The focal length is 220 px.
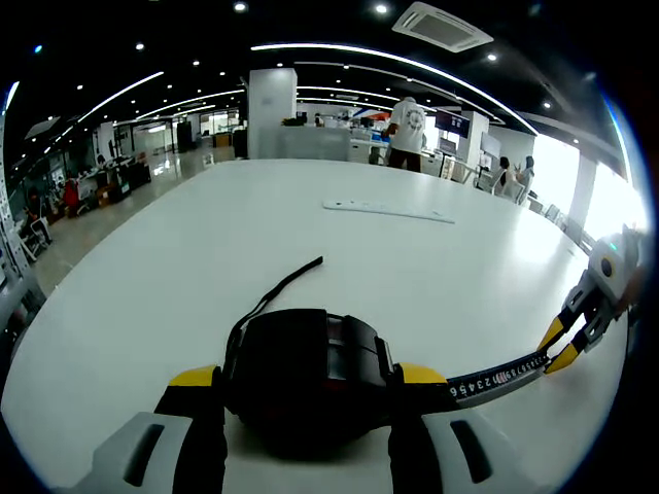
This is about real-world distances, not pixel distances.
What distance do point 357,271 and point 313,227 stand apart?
0.117 metres

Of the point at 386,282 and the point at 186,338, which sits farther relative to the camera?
the point at 386,282

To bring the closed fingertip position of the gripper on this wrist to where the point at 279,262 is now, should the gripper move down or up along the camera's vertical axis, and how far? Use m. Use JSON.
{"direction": "up", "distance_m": 0.057}

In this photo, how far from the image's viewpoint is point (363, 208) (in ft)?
1.369

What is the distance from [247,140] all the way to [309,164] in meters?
4.813

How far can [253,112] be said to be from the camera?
4.185m

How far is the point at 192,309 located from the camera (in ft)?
0.604

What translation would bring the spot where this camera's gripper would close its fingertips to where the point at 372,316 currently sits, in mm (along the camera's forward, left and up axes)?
(81, -46, 7)

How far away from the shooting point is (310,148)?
3.091 feet

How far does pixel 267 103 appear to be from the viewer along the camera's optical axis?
13.565 feet

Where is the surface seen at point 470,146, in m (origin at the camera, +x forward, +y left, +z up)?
(3.717, -3.553, 2.705)

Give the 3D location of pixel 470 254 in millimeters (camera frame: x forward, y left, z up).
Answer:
(307, -255, 11)

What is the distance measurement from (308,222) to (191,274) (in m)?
0.195

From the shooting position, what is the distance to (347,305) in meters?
0.207

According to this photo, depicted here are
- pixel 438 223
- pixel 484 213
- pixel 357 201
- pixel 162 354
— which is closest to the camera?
pixel 162 354

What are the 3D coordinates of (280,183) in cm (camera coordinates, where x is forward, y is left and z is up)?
(53.2, 9.9, 20.0)

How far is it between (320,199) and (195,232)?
0.842 feet

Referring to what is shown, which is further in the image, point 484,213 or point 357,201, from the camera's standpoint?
point 484,213

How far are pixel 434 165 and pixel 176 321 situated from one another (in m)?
4.334

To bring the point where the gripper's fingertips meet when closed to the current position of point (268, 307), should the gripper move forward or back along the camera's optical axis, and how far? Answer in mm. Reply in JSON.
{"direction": "forward", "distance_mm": 82}

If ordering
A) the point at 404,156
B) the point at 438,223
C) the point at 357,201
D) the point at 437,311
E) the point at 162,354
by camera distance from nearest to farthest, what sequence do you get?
the point at 162,354 → the point at 437,311 → the point at 438,223 → the point at 357,201 → the point at 404,156

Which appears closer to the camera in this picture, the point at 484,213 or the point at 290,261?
the point at 290,261

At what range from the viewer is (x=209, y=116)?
4670 mm

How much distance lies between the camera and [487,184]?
299.5 cm

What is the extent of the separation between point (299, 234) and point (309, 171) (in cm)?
42.9

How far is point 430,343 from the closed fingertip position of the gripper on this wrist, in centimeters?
11.3

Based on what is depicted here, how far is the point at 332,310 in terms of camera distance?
20.1cm
